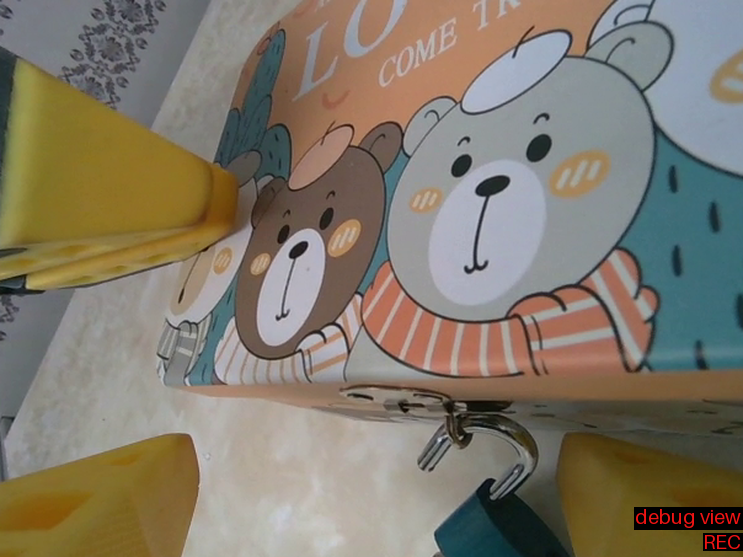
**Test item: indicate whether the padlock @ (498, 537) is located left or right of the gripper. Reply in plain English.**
Right, judging by the image.

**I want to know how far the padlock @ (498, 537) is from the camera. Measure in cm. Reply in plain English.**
Somewhere near 10.3 cm.

